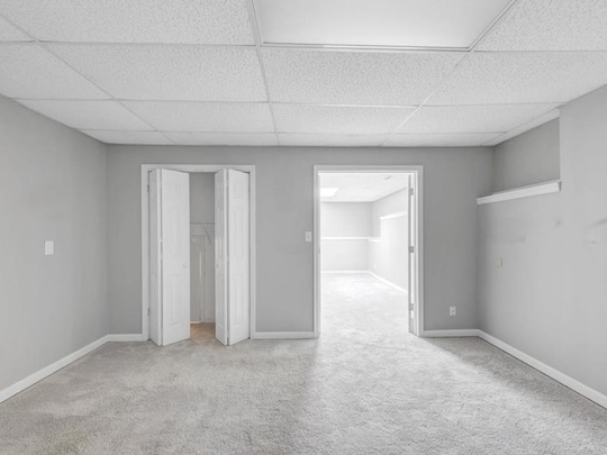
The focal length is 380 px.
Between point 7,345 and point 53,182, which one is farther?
point 53,182

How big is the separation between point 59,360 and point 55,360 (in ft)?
0.15

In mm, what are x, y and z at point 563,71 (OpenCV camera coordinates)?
(1648, -989, 2344)

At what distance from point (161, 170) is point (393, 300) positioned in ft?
14.8

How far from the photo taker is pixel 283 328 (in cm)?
446

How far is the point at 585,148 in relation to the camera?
2.75 metres

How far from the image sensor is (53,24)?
1909 mm

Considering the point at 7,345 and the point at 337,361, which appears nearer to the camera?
the point at 7,345

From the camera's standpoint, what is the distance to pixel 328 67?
92.6 inches

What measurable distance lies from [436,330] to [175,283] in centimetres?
307

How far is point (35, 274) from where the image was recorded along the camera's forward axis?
10.7 feet

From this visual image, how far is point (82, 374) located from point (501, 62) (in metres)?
4.03

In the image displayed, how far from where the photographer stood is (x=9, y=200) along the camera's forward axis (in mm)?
2974

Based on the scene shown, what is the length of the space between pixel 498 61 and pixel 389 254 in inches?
282

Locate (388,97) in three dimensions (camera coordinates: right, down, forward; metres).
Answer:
(0.64, -0.97, 2.83)

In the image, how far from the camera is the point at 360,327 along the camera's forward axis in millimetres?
4924

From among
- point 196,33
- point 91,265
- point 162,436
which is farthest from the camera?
point 91,265

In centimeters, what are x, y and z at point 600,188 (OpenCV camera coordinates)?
(210, -28, 261)

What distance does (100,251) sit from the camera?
431 centimetres

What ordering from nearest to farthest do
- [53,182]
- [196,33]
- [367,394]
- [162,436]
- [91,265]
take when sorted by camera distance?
[196,33] < [162,436] < [367,394] < [53,182] < [91,265]

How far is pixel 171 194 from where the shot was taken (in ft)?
14.5

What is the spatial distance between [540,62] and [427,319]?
303 cm
